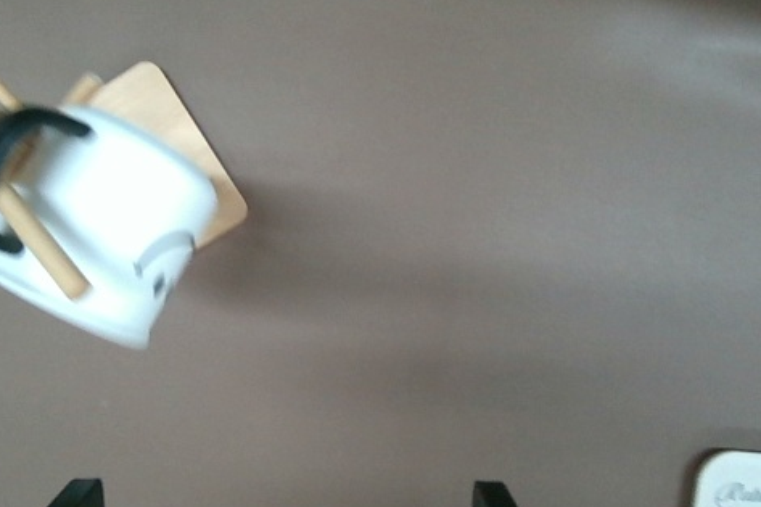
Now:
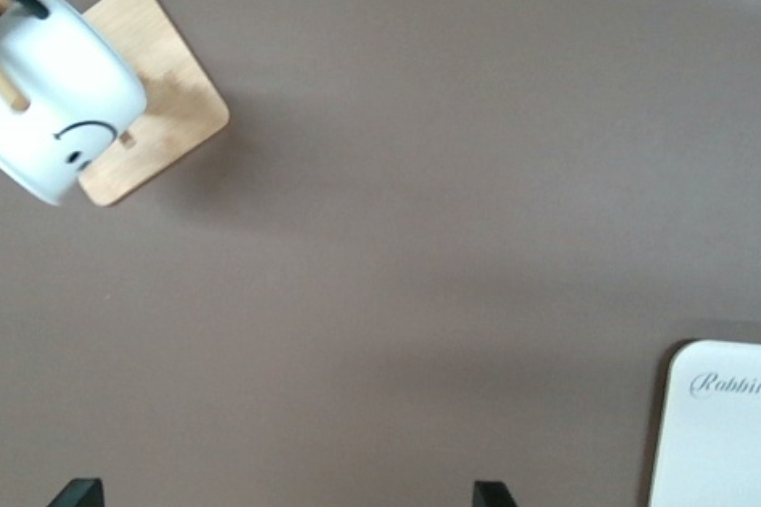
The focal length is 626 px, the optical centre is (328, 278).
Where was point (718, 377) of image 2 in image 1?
[744, 488]
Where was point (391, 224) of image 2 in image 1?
[417, 328]
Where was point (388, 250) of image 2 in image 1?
[413, 355]
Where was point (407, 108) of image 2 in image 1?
[437, 207]
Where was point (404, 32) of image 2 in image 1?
[435, 128]
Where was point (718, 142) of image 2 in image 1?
[745, 249]
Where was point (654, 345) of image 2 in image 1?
[680, 453]
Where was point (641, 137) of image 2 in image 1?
[671, 242]
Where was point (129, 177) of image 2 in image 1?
hidden
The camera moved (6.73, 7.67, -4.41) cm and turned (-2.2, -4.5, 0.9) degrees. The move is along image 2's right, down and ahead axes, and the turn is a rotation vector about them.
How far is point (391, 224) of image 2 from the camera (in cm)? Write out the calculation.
Match in image 1: (417, 328)
Lens distortion: small
Without the rotation = (417, 328) rotated by (2.2, 4.5, -0.9) degrees = (468, 303)
Shift in y = 303 − 224 = 79 px
Pixels from centre = 303 − 278 = 25 px
Depth = (focal length × move down − pixels from centre × move ahead) ÷ shift = (626 × 7.67 − 25 × (-4.41)) ÷ 79 = (4801.42 − (-110.25)) ÷ 79 = 4911.67 ÷ 79 = 62.2 cm
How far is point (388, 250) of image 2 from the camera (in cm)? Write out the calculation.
Match in image 1: (413, 355)
Lens distortion: small
Without the rotation = (413, 355) rotated by (2.2, 4.5, -0.9) degrees = (464, 330)
Shift in y = 330 − 250 = 80 px
Pixels from centre = 330 − 278 = 52 px
Depth = (focal length × move down − pixels from centre × move ahead) ÷ shift = (626 × 7.67 − 52 × (-4.41)) ÷ 80 = (4801.42 − (-229.32)) ÷ 80 = 5030.74 ÷ 80 = 62.9 cm
